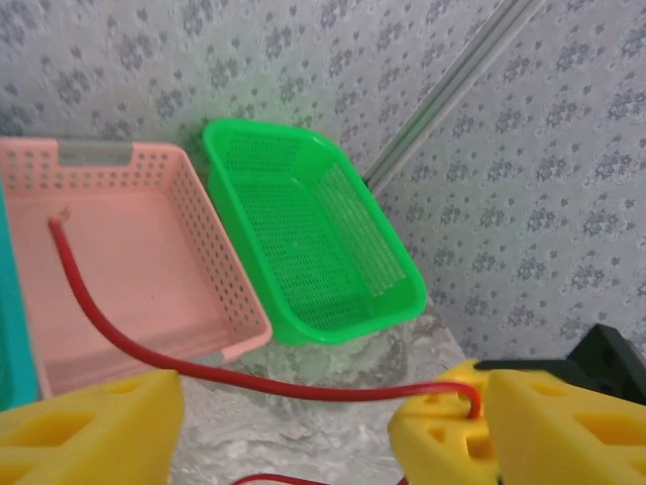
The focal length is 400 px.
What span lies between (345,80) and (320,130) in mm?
107

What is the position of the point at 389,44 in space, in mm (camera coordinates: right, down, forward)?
(98, -318, 633)

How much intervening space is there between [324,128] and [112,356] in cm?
51.1

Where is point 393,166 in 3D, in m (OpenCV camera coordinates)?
(0.146, -0.172, 0.888)

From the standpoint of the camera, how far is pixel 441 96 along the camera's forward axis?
0.772 m

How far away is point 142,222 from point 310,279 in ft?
0.827

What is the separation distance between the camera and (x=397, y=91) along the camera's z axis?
2.404ft

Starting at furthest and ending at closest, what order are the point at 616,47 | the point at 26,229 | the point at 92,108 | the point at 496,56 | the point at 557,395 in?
the point at 496,56, the point at 616,47, the point at 92,108, the point at 26,229, the point at 557,395

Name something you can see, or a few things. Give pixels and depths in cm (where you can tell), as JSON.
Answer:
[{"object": "green basket", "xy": [373, 253], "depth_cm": 65.3}, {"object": "red cable", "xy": [304, 389]}, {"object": "pink basket", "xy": [217, 263], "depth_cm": 49.2}]

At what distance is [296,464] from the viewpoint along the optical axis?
0.442 meters

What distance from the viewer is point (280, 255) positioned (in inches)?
24.17

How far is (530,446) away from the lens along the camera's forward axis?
0.075m

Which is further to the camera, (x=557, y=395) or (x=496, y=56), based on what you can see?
(x=496, y=56)

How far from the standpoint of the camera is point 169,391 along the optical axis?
88mm

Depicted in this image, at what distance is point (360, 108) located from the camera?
730mm

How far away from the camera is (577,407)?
2.77 inches

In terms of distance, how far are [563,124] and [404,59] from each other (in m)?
0.281

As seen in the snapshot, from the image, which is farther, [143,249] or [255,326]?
[143,249]
